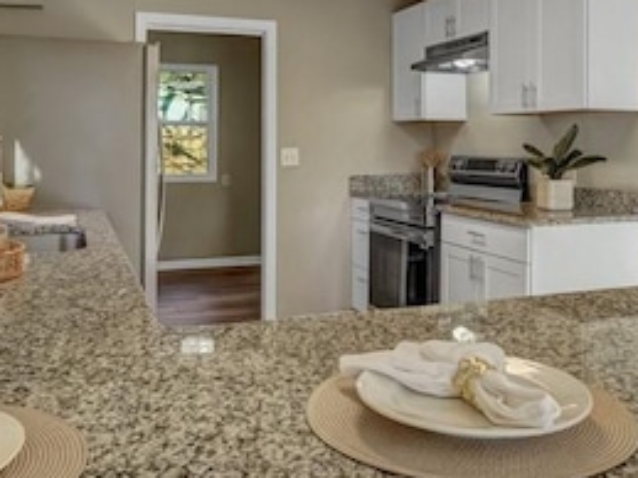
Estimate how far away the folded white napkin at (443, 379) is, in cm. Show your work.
Edge pixels: (339, 368), (564, 407)
Physical size ~ 25.6 cm
Apparent size = sqrt((564 - 339)**2 + (407 - 368)**2) = 228 px
Focal length ~ 680 px
Depth = focal length * physical size / apparent size = 680 * 25.6 / 228 = 76.4 cm
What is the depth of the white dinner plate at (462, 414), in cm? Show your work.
Edge pixels: (377, 413), (590, 391)
Physical size ~ 23.1 cm
Apparent size = sqrt((590 - 377)**2 + (413 - 391)**2) = 214 px
Depth = focal length * physical size / apparent size = 680 * 23.1 / 214 = 73.4 cm
